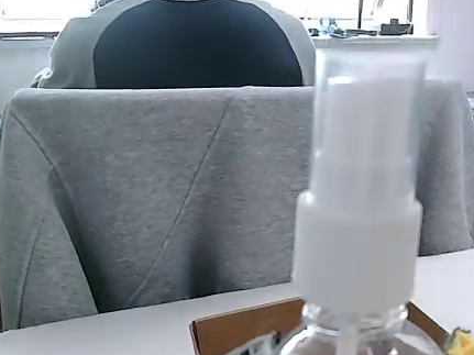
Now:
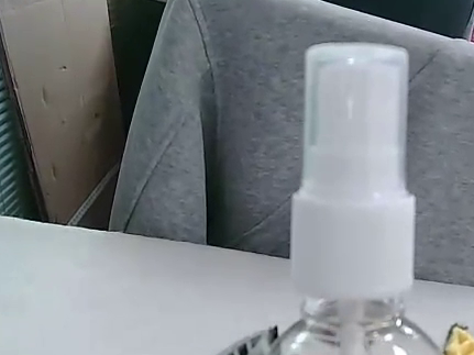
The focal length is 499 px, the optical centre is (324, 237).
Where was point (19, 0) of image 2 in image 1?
out of view
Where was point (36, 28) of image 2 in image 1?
out of view
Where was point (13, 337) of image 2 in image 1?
out of view
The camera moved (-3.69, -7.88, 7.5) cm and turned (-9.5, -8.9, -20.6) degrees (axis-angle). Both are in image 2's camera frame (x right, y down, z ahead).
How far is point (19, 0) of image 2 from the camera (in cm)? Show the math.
Same point in image 1: out of view, so can't triangulate
Depth: about 80.1 cm
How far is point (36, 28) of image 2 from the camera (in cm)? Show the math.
Same point in image 1: out of view, so can't triangulate
Depth: about 87.2 cm
